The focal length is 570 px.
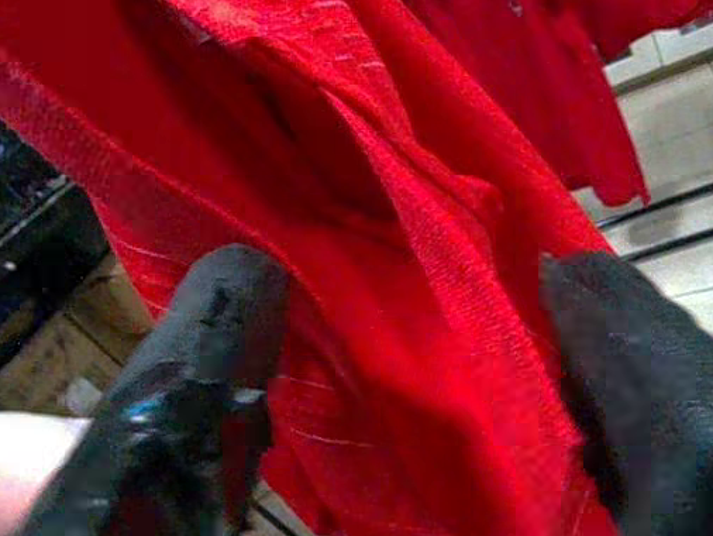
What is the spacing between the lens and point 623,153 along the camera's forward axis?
0.88 meters

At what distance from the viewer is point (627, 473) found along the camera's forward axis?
6.6 centimetres

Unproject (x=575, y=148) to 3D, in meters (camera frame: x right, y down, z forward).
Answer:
(0.355, -0.193, 0.891)

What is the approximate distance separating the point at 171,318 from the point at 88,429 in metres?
0.02

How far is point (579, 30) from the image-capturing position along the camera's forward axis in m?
0.82

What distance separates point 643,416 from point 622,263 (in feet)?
0.09

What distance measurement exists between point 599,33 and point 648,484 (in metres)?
0.95

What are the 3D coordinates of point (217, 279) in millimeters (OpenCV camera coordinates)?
(-20, 2, 82)

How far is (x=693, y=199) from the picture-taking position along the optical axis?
1.01 m

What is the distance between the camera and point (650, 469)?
0.204ft

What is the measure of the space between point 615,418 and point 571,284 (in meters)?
0.02

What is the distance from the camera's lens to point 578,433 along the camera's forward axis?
77mm

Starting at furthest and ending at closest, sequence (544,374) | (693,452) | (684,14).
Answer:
(684,14)
(544,374)
(693,452)

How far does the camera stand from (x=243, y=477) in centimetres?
7.0

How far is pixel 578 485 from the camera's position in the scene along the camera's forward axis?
0.258 feet

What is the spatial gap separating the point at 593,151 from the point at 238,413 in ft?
3.04

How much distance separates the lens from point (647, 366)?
6.4cm

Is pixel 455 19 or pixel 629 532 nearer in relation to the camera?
pixel 629 532

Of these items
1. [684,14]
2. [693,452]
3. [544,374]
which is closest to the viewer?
[693,452]

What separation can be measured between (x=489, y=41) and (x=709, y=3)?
32.4cm

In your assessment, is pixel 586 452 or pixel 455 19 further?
pixel 455 19

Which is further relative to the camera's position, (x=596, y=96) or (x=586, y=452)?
(x=596, y=96)

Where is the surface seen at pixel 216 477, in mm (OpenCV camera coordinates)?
(-16, 23, 66)
